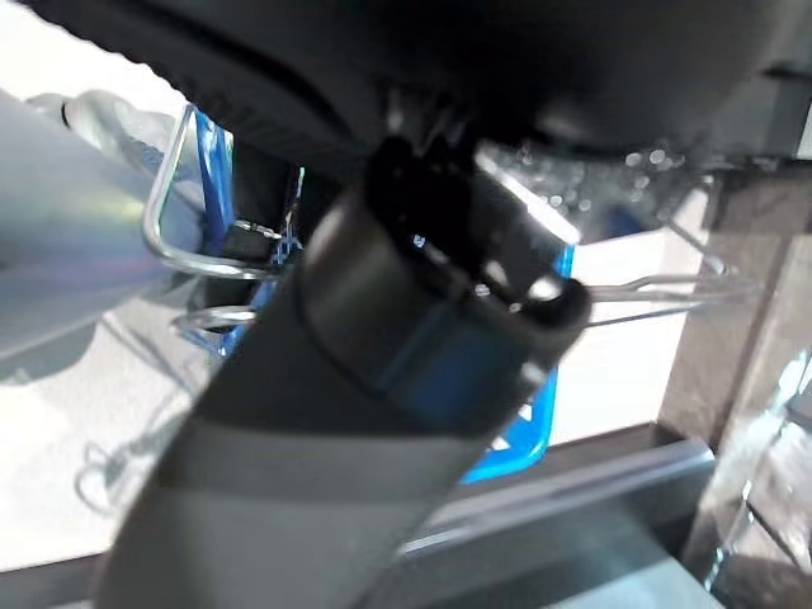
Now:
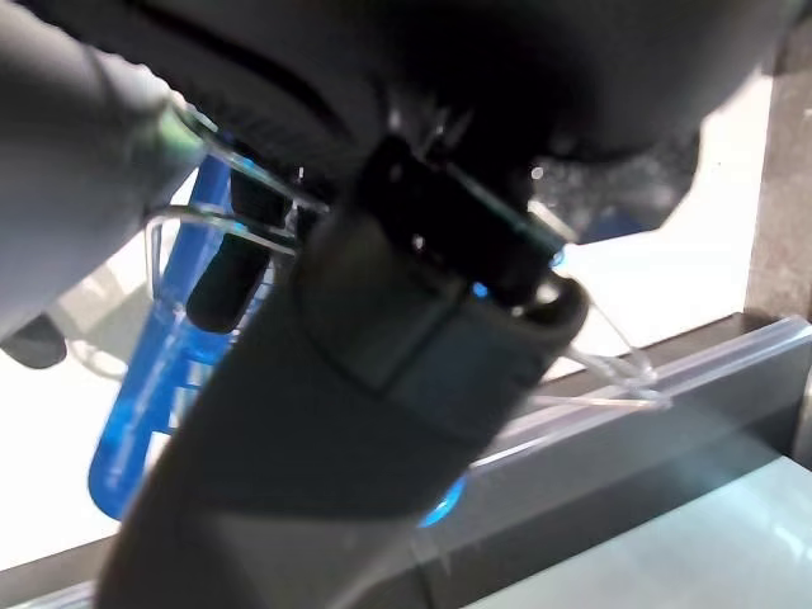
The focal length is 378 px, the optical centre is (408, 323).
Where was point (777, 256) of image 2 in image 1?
[691, 382]
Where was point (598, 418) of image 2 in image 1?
[515, 514]
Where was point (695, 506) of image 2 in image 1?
[592, 597]
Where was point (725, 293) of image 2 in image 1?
[642, 404]
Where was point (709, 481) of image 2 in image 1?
[609, 572]
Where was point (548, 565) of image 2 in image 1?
out of view
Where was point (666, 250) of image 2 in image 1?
[599, 362]
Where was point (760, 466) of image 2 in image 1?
[652, 563]
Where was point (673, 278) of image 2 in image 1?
[601, 386]
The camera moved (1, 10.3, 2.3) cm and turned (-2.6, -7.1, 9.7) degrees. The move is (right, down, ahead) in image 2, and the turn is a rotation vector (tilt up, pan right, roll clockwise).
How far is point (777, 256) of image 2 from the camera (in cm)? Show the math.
Match in image 1: (691, 382)
Lens distortion: small
Without the rotation = (691, 382) rotated by (2.6, 7.1, -9.7) degrees = (776, 312)
Parallax in y = 312 - 256 = 56 px
Pixels from centre = 312 - 323 = -11 px
Depth = (focal length * move down - pixels from centre * move ahead) / parallax = (378 * 10.3 - (-11) * 2.3) / 56 = (3893.4 - (-25.3)) / 56 = 3918.7 / 56 = 70.0 cm
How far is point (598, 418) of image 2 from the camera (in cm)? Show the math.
Match in image 1: (515, 514)
Lens distortion: small
Without the rotation = (515, 514) rotated by (2.6, 7.1, -9.7) degrees = (595, 477)
Parallax in y = 477 - 418 = 59 px
Pixels from centre = 477 - 323 = 154 px
Depth = (focal length * move down - pixels from centre * move ahead) / parallax = (378 * 10.3 - 154 * 2.3) / 59 = (3893.4 - 354.2) / 59 = 3539.2 / 59 = 60.0 cm
